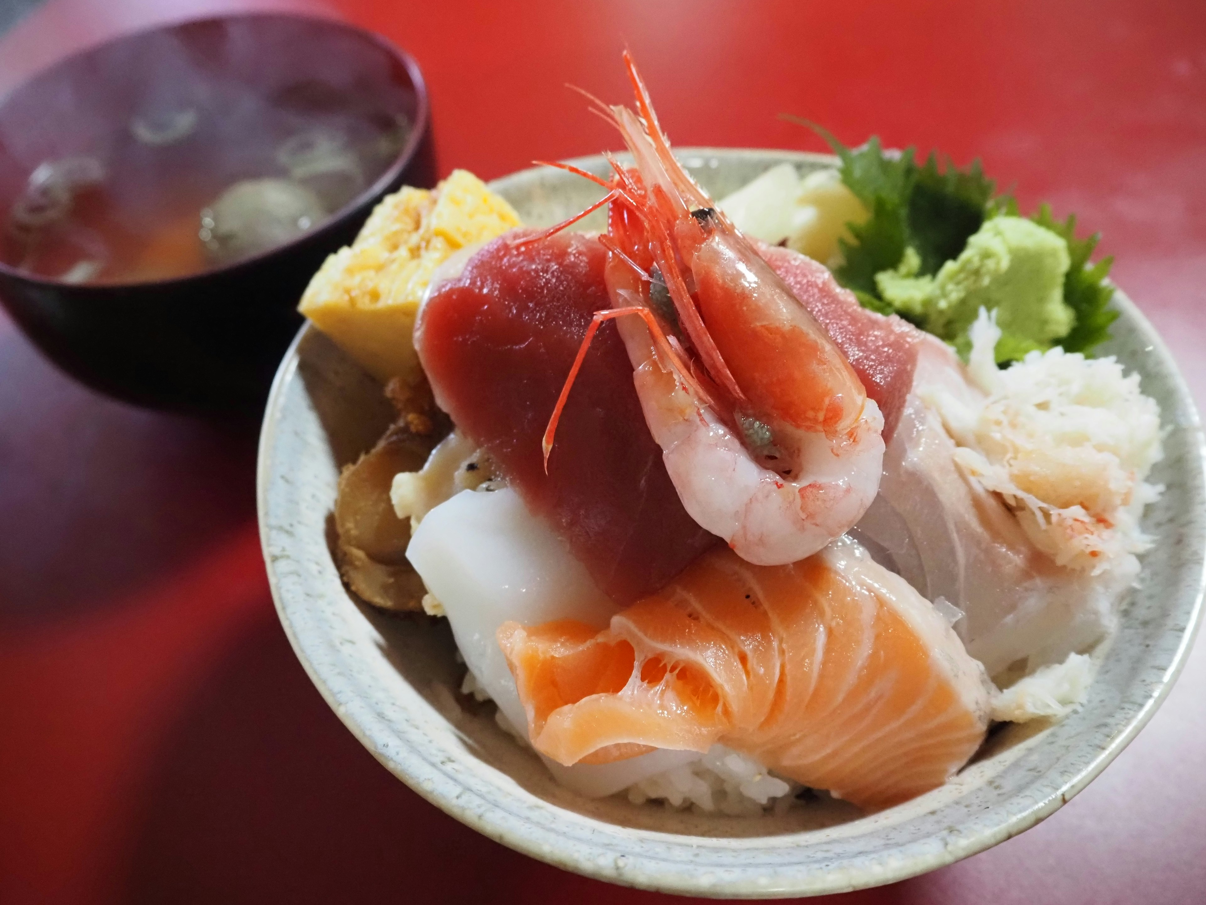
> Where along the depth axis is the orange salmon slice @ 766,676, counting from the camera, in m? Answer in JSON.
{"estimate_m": 0.160}
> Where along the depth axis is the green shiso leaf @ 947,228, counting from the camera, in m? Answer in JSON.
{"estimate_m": 0.240}
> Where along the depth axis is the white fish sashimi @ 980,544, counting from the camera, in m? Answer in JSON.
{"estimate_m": 0.175}
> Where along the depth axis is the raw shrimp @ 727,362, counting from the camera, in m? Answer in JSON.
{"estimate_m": 0.158}
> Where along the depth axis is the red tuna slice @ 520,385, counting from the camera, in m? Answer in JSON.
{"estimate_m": 0.177}
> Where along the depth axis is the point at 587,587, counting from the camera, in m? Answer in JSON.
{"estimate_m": 0.173}
